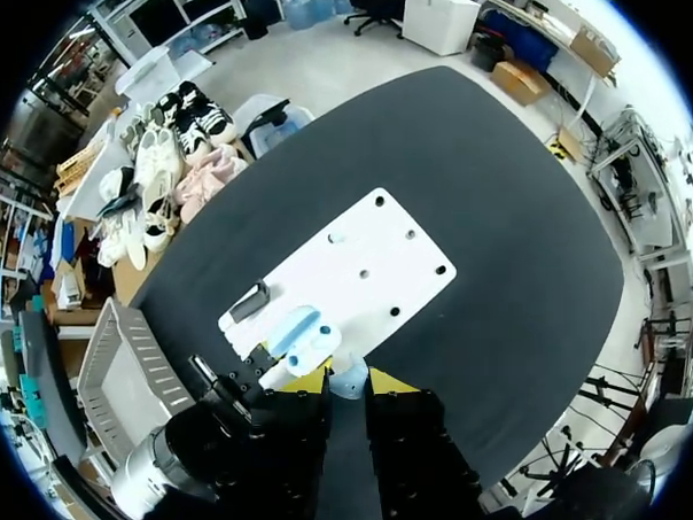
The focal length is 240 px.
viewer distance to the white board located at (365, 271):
11.7 in.
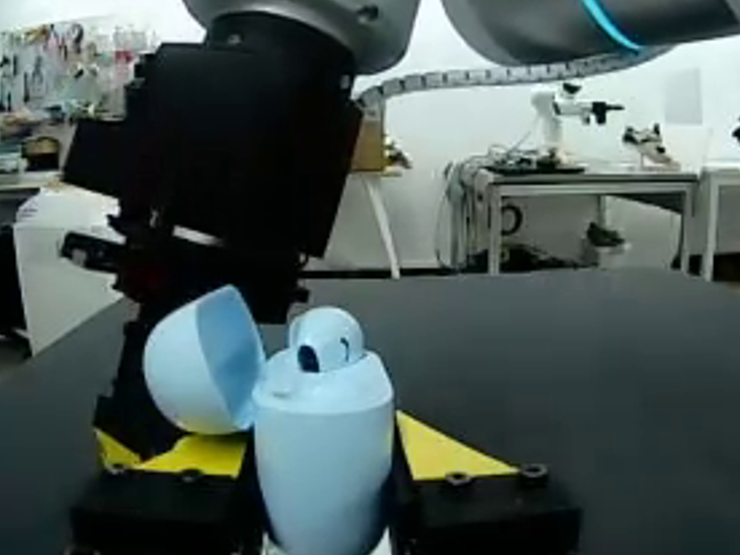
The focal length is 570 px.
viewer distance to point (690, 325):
18.6 in.
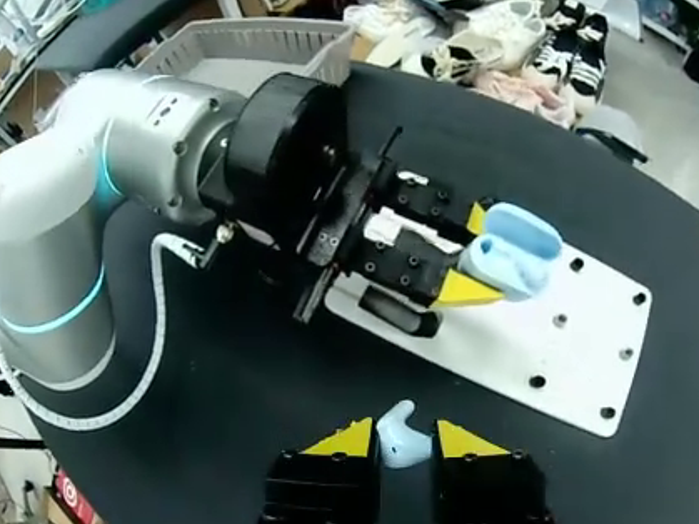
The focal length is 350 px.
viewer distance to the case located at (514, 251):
7.0 in.
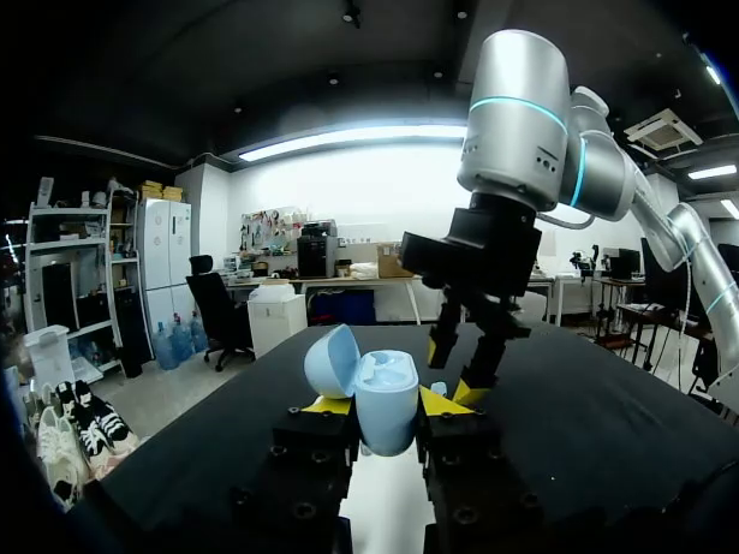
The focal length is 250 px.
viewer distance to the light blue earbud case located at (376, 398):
3.4 in.
